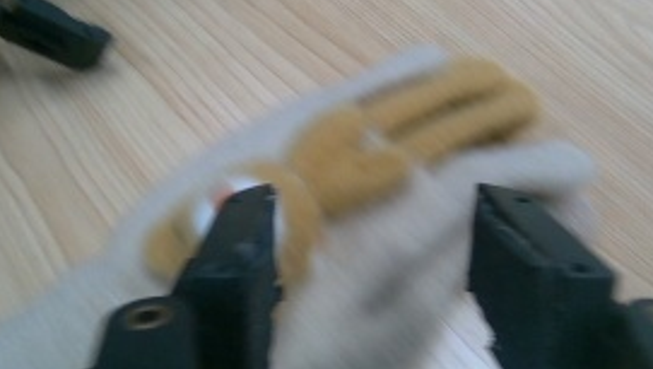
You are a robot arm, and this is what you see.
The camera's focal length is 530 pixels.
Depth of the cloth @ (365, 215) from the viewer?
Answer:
0.18 m.
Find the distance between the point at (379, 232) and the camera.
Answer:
0.18 m.
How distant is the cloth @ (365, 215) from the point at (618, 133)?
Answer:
0.11 m.
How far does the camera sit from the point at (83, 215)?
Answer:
0.20 m.
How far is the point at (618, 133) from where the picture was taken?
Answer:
0.20 m.
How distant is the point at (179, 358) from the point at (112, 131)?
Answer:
0.18 m.
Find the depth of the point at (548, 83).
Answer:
0.22 m.
